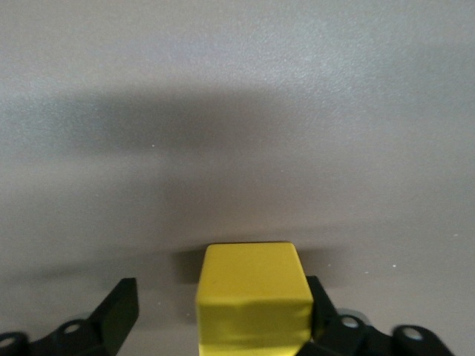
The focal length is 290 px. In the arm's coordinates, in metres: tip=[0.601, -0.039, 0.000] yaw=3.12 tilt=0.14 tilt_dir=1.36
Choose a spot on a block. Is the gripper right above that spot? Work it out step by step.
Block: at (253, 293)
Going straight down, the gripper lands at: (220, 283)
Gap right in the image: about 0.019 m
Gap up in the image: about 0.015 m (as if seen from straight overhead; perspective puts the point's pixel below the landing spot)
Image right, in the arm's axes = (cos(yaw), sin(yaw)) = (cos(3.12), sin(3.12)) = (-1.000, 0.022)
Image up, in the arm's axes = (-sin(yaw), cos(yaw)) = (-0.022, -1.000)
Move = gap right * image right + gap up * image up = 0.019 * (-1.000, 0.022) + 0.015 * (-0.022, -1.000) = (-0.019, -0.015) m
Target = tip + move = (0.601, -0.039) + (-0.019, -0.015) = (0.582, -0.054) m
Length of the move = sqrt((-0.019)^2 + (-0.015)^2) = 0.024 m
Lined up (within 0.02 m)? 0.024 >= 0.02, so no
